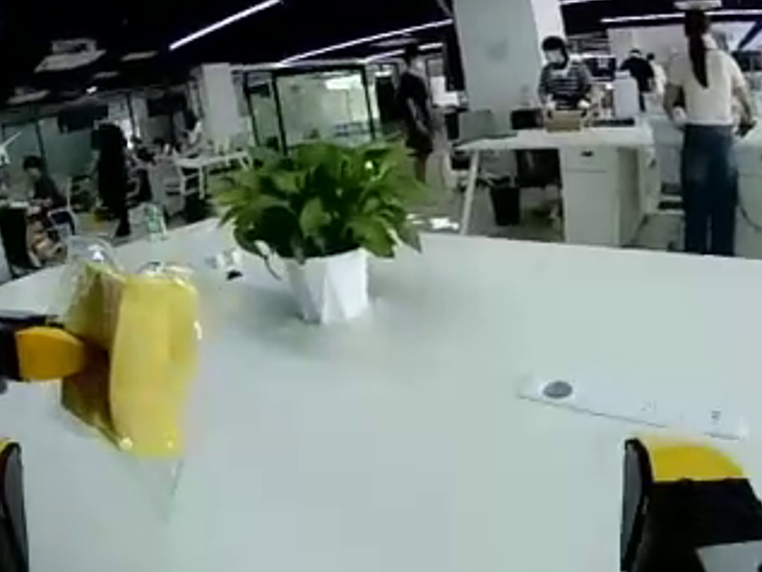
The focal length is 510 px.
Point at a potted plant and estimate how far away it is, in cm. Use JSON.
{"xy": [323, 205], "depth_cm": 82.7}
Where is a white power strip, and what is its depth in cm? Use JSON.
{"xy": [590, 397], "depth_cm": 54.2}
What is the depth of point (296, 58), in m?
5.891
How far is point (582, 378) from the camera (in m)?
0.588
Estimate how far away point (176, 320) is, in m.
0.216
